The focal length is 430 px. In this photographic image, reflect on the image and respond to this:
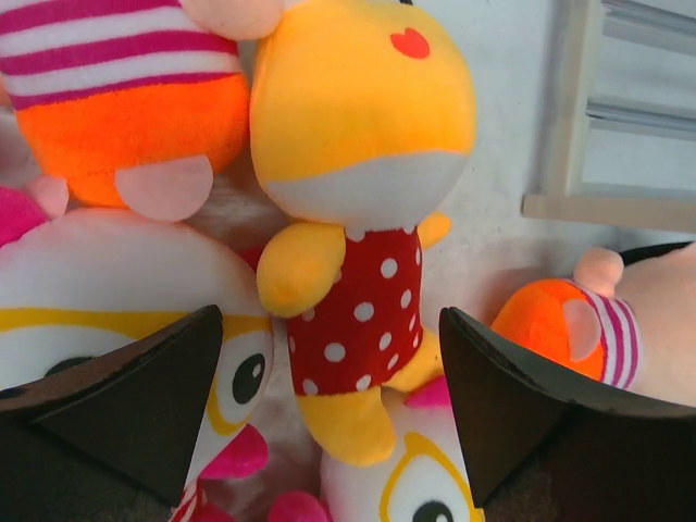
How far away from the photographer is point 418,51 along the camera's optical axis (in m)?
0.140

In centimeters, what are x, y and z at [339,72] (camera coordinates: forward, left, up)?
(13.3, 0.2, 6.1)

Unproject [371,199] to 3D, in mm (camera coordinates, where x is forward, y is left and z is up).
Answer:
(150, -9, 23)

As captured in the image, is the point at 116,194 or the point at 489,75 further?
the point at 489,75

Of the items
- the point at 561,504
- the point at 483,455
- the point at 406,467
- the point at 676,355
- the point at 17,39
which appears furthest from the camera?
the point at 676,355

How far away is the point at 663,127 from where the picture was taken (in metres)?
0.293

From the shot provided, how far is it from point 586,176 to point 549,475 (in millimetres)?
273

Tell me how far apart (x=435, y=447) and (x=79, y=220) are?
0.177 metres

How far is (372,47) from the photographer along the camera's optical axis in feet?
0.443

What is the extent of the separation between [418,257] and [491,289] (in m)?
0.116

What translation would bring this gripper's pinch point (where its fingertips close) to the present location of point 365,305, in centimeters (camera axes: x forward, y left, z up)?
(2.0, -1.3, 0.2)

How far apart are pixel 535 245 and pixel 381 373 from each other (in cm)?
16.5

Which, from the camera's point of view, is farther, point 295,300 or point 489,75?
point 489,75

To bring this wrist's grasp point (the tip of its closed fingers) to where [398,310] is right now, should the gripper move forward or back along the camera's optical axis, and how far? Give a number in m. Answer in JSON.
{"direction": "forward", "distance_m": 0.031}

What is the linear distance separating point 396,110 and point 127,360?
4.11 inches

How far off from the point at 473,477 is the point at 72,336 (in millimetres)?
118

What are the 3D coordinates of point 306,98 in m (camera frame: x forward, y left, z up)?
(0.134, 0.012, 0.053)

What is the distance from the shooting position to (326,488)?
0.205 metres

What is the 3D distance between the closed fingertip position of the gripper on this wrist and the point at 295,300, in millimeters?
15

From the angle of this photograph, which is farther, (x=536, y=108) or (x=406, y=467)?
(x=536, y=108)

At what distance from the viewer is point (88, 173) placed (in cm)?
13.6

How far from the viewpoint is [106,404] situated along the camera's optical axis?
78 millimetres

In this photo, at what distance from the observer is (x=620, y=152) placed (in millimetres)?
297

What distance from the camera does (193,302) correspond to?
0.463ft

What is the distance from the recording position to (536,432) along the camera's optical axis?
7.3 centimetres

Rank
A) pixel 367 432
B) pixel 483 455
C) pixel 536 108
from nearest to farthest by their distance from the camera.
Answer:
pixel 483 455, pixel 367 432, pixel 536 108

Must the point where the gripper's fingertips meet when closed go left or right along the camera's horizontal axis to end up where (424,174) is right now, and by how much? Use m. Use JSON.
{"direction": "right", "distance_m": 0.032}
